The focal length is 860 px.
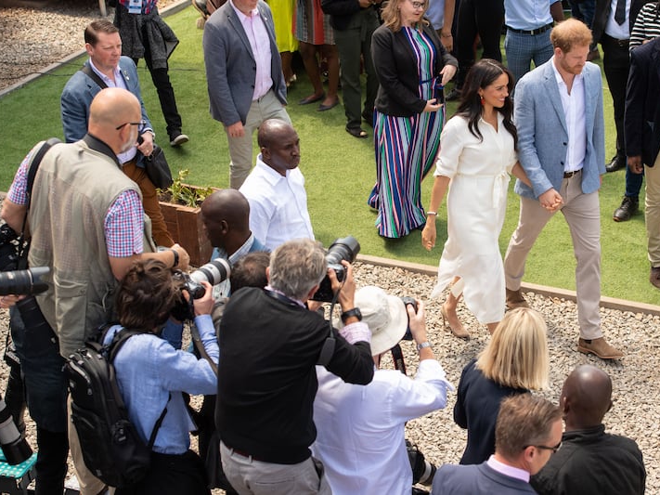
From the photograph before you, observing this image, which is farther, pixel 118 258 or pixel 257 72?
pixel 257 72

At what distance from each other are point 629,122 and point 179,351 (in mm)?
4246

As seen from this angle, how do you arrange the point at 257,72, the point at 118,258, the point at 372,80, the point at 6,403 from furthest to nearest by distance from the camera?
the point at 372,80, the point at 257,72, the point at 6,403, the point at 118,258

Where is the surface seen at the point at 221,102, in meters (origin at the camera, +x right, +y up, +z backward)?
(-0.90, 1.20, -7.14)

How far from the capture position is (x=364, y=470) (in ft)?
12.2

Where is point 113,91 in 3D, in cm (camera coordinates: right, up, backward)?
(-104, 75, -417)

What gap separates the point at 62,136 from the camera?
9.62m

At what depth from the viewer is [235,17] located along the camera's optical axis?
713 cm

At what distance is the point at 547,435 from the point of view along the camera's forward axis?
320 cm

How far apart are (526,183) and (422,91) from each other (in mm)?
1726

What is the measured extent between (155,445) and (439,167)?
112 inches

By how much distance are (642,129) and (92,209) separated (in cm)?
435

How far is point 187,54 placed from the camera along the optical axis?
462 inches

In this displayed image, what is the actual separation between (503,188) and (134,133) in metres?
2.65

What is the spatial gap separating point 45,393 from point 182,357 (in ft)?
3.37

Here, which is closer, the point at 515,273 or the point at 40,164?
the point at 40,164

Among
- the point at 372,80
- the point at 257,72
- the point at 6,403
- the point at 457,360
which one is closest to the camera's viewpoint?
the point at 6,403

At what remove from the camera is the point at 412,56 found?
7.11m

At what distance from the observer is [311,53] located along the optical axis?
9797 mm

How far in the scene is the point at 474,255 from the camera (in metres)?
5.85

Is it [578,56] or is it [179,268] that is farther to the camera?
[578,56]

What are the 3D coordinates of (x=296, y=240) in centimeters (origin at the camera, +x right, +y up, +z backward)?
(-14, 3, -362)

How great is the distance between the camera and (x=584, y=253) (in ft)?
19.5
